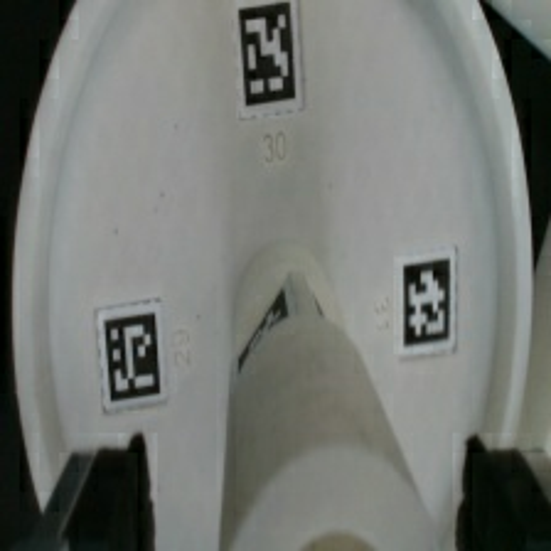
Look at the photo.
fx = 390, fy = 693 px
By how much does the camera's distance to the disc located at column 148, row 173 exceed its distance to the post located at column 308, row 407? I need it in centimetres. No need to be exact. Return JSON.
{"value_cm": 8}
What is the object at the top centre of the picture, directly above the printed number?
A black-and-white square-patterned marker
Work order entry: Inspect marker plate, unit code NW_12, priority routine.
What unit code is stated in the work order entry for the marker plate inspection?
The unit code stated in the work order entry is NW_12.
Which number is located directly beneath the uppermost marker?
The number 30 is located directly beneath the uppermost marker.
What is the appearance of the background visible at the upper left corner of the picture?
The background at the upper left corner is dark, nearly black.
